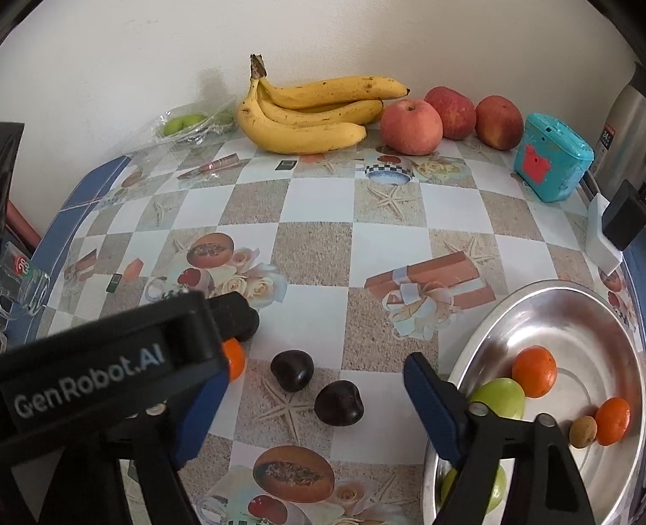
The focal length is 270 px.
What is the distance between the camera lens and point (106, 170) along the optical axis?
437mm

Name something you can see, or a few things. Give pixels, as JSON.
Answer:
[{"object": "steel bowl", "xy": [618, 325]}, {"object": "tangerine", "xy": [234, 362]}, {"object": "teal box", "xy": [553, 157]}, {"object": "small tan fruit", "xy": [583, 432]}, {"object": "steel flask", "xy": [631, 127]}]

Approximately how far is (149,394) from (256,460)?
0.135m

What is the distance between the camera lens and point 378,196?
0.243 m

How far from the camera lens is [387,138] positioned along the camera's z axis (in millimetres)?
273

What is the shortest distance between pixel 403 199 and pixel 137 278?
0.932 ft

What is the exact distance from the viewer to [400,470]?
121 millimetres

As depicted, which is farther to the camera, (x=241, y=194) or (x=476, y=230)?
(x=241, y=194)

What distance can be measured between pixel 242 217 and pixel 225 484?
0.763 feet

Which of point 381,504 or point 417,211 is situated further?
point 417,211

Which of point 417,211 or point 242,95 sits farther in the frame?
point 242,95

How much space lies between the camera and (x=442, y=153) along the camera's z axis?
0.281 meters

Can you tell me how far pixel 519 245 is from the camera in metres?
0.197

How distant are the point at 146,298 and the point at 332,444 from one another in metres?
0.212

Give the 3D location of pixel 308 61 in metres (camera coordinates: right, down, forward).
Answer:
(-0.019, -0.306, 0.317)

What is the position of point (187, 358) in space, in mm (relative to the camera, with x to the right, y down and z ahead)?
(-31, 22, 53)

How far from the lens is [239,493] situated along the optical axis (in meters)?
0.118

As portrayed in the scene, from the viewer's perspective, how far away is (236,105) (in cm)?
35.6
